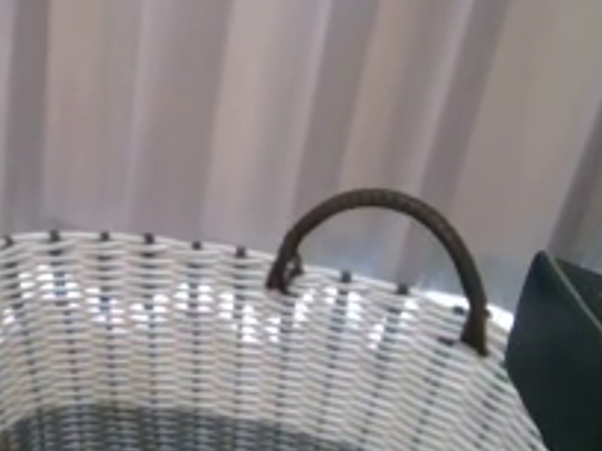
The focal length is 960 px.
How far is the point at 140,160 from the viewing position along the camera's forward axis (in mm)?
1216

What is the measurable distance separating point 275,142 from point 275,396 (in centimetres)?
56.2

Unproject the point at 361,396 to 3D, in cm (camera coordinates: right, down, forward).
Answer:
(4.2, 12.6, 72.3)

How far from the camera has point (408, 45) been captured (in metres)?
1.232

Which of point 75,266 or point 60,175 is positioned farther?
point 60,175

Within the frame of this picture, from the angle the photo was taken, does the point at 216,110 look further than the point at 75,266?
Yes

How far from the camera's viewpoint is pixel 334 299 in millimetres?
698

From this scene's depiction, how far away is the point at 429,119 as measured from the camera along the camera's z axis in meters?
1.296

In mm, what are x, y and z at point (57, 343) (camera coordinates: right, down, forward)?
(-187, 89, 712)

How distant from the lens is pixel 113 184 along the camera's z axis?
4.049 feet

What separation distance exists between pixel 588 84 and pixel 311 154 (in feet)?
1.173

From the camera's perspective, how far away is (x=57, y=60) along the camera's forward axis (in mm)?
1122

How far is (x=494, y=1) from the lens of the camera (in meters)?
1.224

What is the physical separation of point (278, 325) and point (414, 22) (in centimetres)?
61.1

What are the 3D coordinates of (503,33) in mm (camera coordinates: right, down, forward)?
(233, -230, 1255)

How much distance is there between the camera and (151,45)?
114.1 cm

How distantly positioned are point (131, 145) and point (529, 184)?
0.547 meters

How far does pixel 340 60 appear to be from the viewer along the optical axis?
1205 millimetres

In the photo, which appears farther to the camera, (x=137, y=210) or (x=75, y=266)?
(x=137, y=210)

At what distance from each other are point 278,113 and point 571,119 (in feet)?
1.272

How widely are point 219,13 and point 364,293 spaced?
558 millimetres
